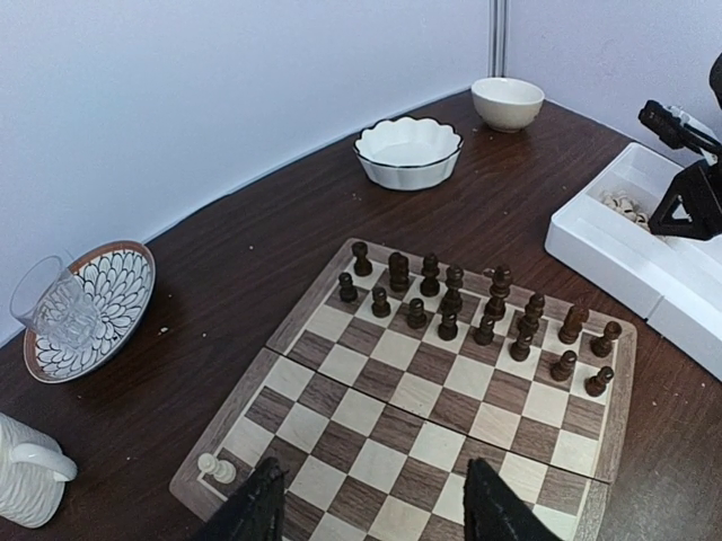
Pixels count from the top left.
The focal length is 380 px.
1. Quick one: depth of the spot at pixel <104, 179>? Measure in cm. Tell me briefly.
It's 40.7 centimeters away.
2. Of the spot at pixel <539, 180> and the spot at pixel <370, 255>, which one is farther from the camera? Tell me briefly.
The spot at pixel <539, 180>, by depth.
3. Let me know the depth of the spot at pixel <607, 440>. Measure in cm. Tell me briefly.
Maybe 21.7 centimeters.
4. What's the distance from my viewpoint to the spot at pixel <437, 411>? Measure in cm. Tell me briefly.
Somewhere near 25.4 centimeters.
